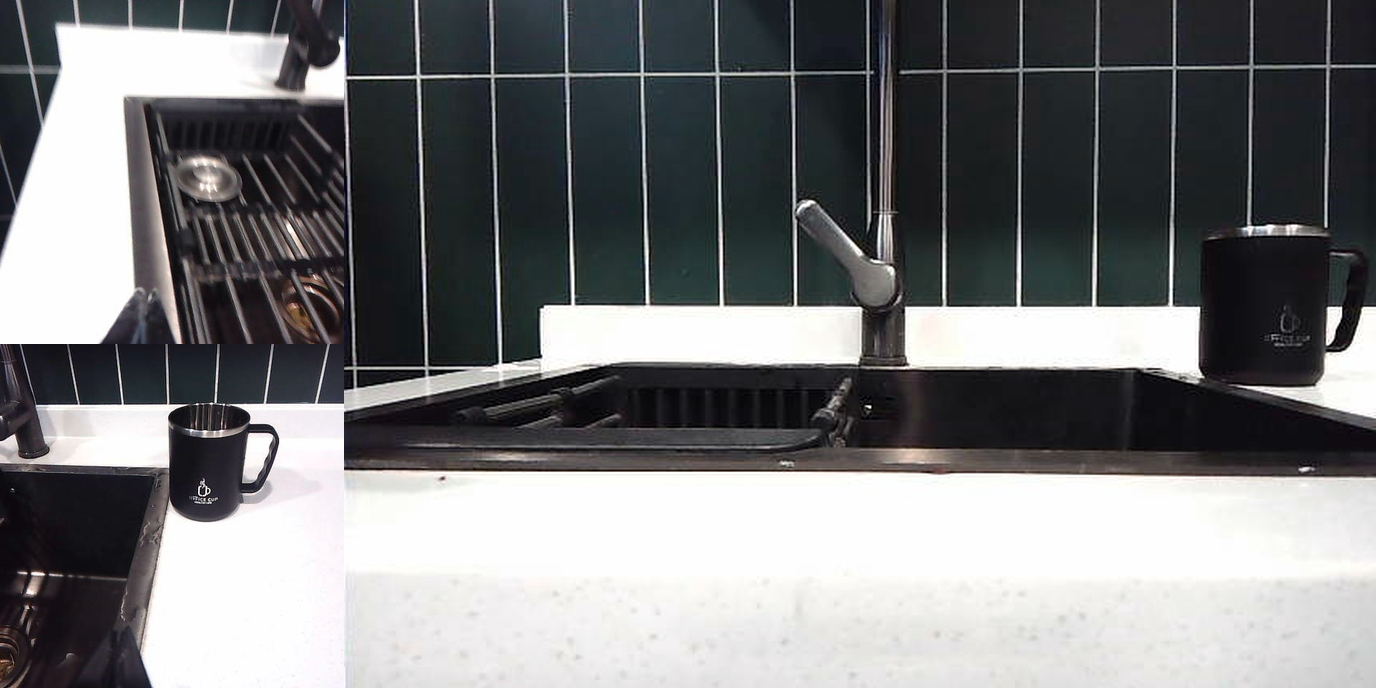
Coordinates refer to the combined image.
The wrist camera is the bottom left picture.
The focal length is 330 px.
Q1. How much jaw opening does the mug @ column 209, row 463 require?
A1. 11.2cm.

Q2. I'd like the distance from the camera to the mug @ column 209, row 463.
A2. 33.6cm.

